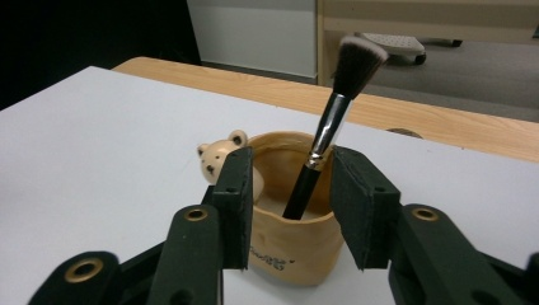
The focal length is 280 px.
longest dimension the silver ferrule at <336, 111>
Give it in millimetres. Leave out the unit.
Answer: 45
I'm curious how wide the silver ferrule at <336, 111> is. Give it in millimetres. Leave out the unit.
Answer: 12
